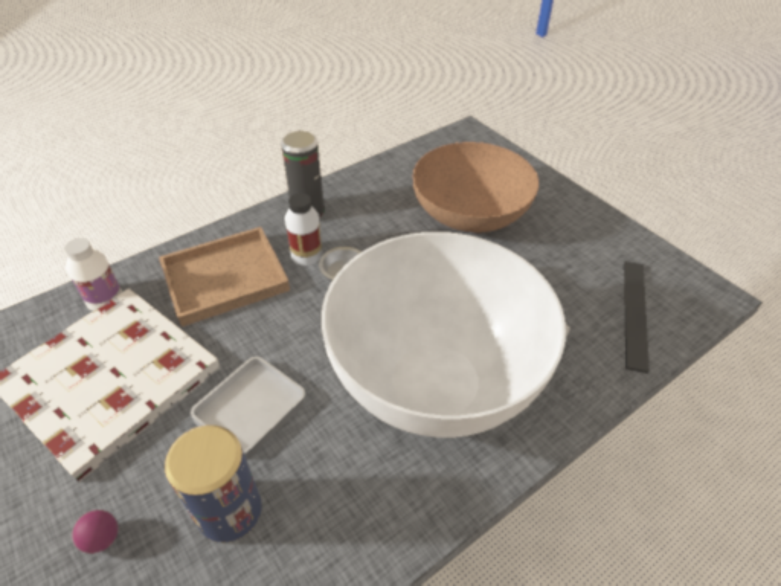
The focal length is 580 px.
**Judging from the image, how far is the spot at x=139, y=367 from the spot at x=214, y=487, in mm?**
266mm

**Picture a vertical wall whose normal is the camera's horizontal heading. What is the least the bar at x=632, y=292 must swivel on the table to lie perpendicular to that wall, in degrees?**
14°

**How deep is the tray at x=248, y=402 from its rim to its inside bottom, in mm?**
13mm

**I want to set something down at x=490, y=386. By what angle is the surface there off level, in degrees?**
41°

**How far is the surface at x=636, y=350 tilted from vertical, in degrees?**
90°

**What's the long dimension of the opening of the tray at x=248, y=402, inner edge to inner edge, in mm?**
100mm

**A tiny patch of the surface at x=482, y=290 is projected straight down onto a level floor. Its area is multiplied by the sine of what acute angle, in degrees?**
29°

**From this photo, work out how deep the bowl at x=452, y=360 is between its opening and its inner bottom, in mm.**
125mm

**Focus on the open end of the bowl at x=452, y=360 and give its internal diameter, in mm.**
248mm

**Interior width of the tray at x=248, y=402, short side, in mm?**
85mm

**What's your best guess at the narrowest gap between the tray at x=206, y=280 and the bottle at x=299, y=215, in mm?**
24mm

